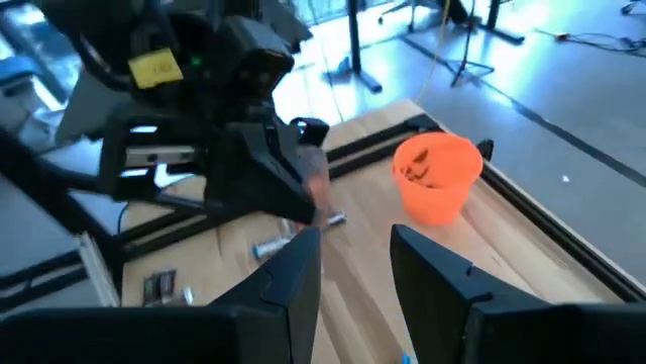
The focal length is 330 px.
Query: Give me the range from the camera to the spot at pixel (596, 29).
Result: approximately 277.8 cm
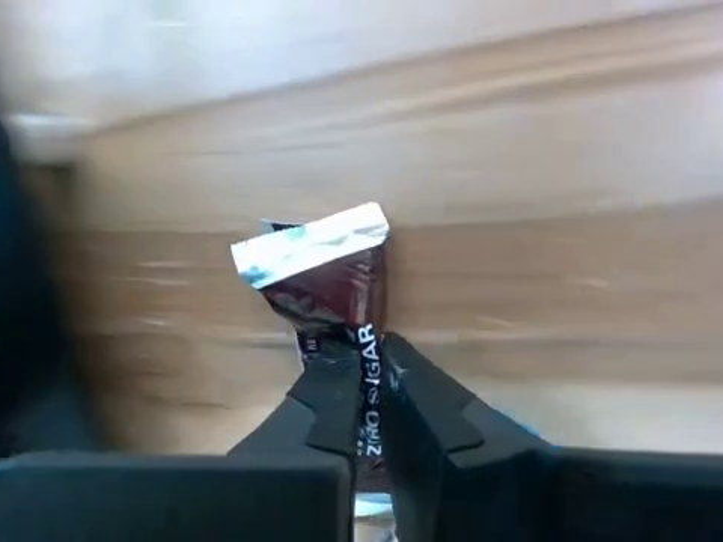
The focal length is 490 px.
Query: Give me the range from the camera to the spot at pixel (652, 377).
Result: approximately 9.4 cm
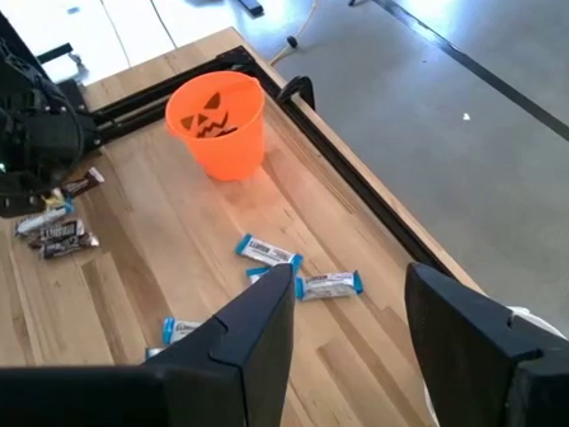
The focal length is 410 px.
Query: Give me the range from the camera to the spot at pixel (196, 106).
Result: approximately 68.3 cm
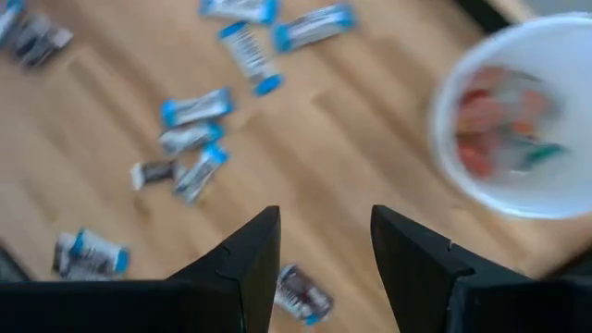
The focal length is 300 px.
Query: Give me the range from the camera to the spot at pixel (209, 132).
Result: approximately 38.6 cm
